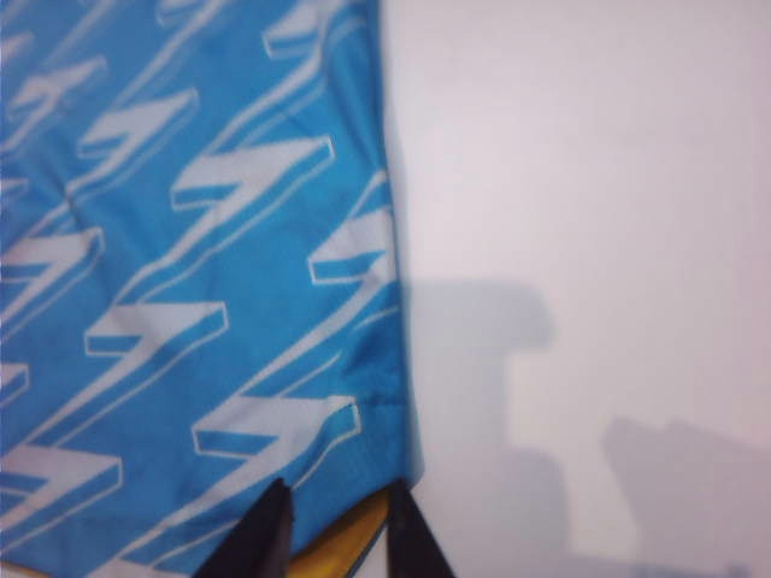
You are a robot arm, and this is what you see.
(1) Which vertical adjustment, up or down in the camera picture, aims the jaws straight at the yellow hem at (348, 540)?
Solution: down
(2) How much reach is still needed along the approach axis to get level with the yellow hem at (348, 540)? Measure in millimetres. No need to be exact. Digits only.
Solution: 64
